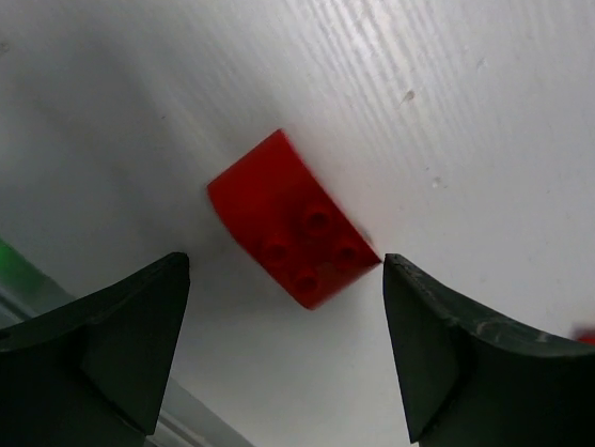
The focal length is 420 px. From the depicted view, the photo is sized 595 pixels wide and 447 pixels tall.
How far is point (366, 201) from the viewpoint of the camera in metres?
0.152

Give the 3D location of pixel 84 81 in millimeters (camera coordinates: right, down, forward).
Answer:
(-61, -40, 118)

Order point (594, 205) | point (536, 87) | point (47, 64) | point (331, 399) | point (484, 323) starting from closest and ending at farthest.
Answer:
point (484, 323)
point (47, 64)
point (536, 87)
point (594, 205)
point (331, 399)

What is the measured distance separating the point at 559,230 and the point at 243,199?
5.23 inches

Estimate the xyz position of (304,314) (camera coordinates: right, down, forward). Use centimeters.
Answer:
(0.3, 3.7, 17.1)

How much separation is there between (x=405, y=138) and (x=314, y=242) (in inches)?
1.87

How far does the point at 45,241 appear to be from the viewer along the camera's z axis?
0.454ft

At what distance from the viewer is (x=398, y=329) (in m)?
0.124

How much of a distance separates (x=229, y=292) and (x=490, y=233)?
0.106 meters

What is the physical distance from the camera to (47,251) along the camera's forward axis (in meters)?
0.140

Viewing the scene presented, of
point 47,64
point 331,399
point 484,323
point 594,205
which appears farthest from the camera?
point 331,399

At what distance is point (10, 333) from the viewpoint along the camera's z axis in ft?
0.255

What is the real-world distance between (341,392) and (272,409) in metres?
0.032

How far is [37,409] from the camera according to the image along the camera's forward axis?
6.6cm

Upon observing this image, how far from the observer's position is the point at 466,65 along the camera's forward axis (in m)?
0.134

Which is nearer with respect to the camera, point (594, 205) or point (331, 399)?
point (594, 205)

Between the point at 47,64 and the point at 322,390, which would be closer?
the point at 47,64

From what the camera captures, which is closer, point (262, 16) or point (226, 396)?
point (262, 16)

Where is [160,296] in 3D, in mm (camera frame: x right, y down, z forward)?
(-39, 21, 121)

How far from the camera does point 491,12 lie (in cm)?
12.8

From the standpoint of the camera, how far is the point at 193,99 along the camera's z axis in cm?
12.5

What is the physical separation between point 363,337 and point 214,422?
81mm

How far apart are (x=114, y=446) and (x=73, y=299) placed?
76mm
